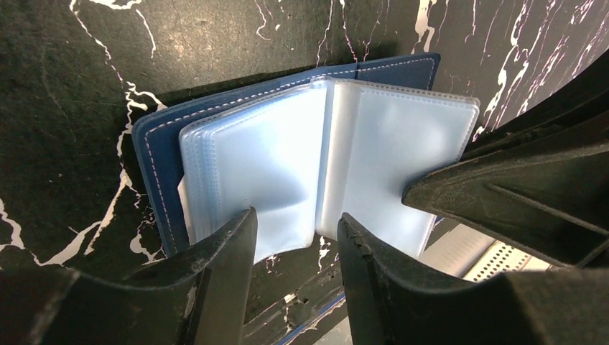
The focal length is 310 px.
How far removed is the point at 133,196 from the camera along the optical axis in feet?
0.374

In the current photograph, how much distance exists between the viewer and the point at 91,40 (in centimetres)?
8.3

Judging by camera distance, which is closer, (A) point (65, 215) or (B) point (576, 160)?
(A) point (65, 215)

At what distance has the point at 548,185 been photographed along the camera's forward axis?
0.131 m

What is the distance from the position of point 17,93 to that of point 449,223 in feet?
1.491

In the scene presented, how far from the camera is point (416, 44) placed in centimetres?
17.5

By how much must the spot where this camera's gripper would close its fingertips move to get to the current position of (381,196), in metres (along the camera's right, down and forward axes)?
(0.045, -0.007, 0.011)

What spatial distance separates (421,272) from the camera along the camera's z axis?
0.074 m

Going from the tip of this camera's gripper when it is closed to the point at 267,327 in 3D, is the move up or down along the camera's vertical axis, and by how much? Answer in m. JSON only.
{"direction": "down", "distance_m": 0.102}

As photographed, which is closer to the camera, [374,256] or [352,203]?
[374,256]

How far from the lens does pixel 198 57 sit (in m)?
0.103

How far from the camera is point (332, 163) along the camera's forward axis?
161 mm

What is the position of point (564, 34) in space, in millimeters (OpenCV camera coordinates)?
(280, -148, 324)

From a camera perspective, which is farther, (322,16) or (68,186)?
(322,16)

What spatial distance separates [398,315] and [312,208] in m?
0.114

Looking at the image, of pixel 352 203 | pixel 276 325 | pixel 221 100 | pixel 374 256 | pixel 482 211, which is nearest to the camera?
pixel 374 256

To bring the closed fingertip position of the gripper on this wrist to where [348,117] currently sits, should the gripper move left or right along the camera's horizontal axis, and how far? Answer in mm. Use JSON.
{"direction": "right", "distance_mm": 26}

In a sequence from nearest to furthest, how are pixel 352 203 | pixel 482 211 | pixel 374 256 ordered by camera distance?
1. pixel 374 256
2. pixel 482 211
3. pixel 352 203

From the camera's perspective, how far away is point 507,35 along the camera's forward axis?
241 mm

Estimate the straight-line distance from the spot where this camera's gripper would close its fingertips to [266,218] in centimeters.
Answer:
1.4

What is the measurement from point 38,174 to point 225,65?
67 mm

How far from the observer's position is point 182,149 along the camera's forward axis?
10.7cm

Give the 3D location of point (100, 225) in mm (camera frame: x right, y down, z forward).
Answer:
(-72, 18, 112)

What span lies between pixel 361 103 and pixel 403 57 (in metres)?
0.048

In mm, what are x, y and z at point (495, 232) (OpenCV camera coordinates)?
(92, 27, 144)

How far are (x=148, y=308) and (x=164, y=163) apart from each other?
0.227ft

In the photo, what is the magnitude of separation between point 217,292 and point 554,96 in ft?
0.517
